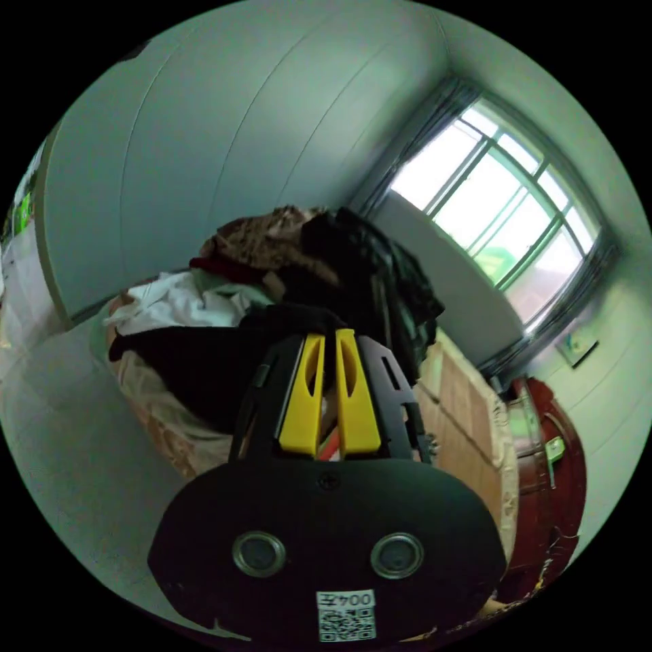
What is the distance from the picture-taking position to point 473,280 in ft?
6.689

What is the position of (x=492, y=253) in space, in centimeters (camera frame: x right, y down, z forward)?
(216.9, -104.5, 186.1)

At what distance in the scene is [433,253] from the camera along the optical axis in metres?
2.173

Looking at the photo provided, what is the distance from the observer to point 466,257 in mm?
2014

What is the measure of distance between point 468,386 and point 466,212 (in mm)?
2137

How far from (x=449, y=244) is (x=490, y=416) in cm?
204.0

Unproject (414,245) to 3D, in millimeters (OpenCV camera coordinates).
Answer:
(1128, -1154, 2252)

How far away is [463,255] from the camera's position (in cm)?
201.6

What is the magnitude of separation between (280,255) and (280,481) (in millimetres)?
537

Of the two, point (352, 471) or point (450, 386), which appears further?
point (450, 386)

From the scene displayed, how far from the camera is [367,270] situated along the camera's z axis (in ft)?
1.736

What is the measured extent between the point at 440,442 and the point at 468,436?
0.374 metres

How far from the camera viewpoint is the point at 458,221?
192.0cm

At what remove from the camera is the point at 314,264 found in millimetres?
512

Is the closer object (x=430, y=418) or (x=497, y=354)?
(x=430, y=418)

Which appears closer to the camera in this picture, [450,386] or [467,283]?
[450,386]

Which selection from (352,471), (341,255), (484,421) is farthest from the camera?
(484,421)

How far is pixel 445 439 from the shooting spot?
849 mm

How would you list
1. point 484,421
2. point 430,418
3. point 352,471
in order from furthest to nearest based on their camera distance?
point 484,421 > point 430,418 > point 352,471

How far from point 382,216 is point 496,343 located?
2414 mm

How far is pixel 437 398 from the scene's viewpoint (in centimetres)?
104.1

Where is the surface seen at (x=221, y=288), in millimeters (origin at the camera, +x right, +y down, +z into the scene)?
(-265, -106, 417)

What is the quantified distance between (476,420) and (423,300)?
1.161 m
